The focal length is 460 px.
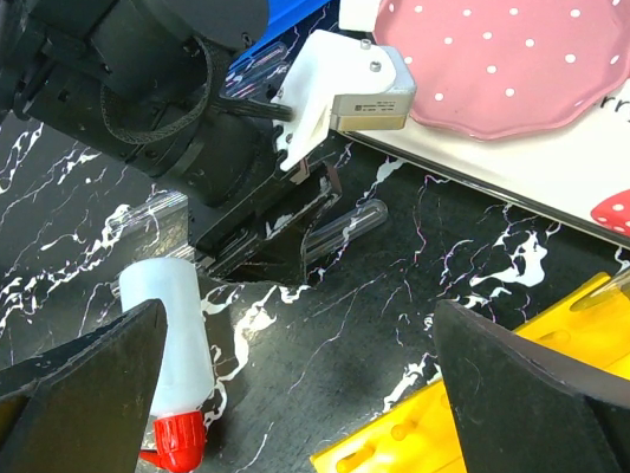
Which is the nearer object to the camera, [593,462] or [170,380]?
[593,462]

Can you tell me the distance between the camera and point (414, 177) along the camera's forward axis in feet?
1.204

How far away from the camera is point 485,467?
107 mm

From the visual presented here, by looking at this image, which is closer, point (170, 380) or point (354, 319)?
point (170, 380)

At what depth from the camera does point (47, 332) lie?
1.327ft

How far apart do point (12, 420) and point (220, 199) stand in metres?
0.192

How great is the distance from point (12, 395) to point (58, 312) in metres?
0.384

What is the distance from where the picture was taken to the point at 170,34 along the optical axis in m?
0.159

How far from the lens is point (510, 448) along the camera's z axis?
94 mm

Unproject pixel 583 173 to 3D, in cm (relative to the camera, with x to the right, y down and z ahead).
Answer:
(19.1, -4.5, 33.2)

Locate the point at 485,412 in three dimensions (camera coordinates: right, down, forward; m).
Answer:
(0.039, 0.041, 0.106)

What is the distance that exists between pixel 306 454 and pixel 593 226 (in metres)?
0.250

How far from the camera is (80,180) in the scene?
44.9cm

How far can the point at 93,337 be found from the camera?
0.108 m

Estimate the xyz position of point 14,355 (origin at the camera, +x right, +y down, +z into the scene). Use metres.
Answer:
(-0.272, 0.107, 0.406)

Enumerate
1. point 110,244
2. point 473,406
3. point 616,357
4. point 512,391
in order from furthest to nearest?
point 110,244 → point 616,357 → point 473,406 → point 512,391

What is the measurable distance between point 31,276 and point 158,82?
0.338m

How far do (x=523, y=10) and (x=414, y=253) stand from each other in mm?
215

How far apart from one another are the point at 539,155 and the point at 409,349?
17.1 cm

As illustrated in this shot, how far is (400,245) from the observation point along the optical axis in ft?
1.158

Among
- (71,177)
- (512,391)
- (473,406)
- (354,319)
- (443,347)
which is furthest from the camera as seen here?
(71,177)

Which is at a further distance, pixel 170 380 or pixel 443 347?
pixel 170 380

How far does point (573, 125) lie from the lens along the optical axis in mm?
345
